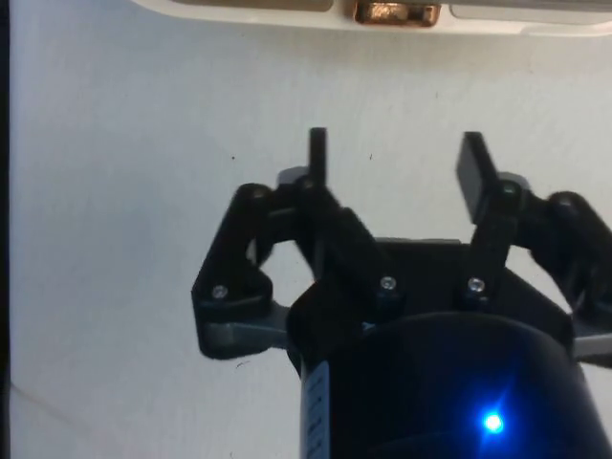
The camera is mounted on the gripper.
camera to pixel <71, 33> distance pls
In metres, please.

Approximately 0.466 m.

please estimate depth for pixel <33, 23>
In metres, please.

Approximately 0.463 m.

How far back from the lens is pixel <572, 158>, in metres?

Approximately 0.509 m.

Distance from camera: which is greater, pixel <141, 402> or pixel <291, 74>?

Pixel <141, 402>.

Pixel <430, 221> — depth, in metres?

Approximately 0.533 m.

